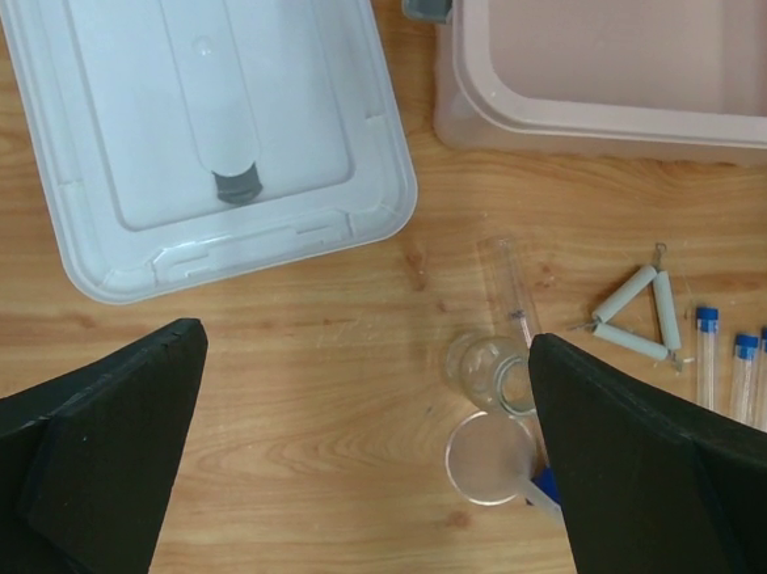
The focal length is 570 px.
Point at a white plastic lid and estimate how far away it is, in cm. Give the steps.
Location: (223, 160)
Edge pixels: (30, 130), (379, 43)
Span in pixels = sqrt((379 - 30)^2 + (130 - 43)^2) = 360 px
True span: about 22.2 cm
Distance from the camera = focal length * true span / span in pixels = 570 * 22.2 / 360 = 35.1 cm
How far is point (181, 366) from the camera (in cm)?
13.3
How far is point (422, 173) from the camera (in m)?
0.381
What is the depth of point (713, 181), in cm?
40.9
